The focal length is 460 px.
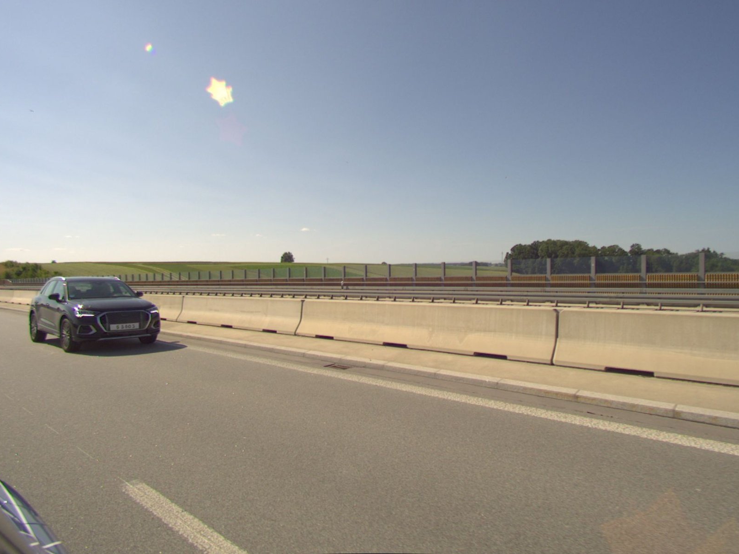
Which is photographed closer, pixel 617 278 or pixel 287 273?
pixel 617 278

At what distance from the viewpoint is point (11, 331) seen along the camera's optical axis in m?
15.2

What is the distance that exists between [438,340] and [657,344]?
3.35 meters

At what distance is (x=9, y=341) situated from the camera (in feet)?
40.7

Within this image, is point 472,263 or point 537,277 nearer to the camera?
point 537,277

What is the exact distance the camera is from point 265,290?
3483 cm

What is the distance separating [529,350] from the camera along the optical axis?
6937 mm

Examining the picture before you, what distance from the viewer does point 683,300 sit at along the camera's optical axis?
55.0 ft

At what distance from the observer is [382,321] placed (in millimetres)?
9157

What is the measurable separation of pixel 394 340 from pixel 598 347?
360 cm

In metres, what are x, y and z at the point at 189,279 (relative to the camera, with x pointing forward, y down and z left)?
(46.02, 0.22, 17.78)

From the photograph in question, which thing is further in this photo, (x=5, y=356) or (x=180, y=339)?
(x=180, y=339)

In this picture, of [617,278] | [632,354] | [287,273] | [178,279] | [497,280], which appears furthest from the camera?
[178,279]

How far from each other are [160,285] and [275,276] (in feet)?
65.0

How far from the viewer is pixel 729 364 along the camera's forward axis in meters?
5.37

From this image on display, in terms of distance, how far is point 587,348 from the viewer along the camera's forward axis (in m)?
6.47

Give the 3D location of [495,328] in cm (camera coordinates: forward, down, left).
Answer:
(752, 82, -206)

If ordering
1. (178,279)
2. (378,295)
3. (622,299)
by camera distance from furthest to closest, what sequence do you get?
(178,279) > (378,295) > (622,299)

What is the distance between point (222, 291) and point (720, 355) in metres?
39.7

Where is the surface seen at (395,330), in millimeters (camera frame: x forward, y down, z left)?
(8876, 996, -501)

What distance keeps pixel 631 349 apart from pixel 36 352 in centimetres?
1161

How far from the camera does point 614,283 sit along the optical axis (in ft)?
64.1

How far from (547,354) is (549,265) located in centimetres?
1598
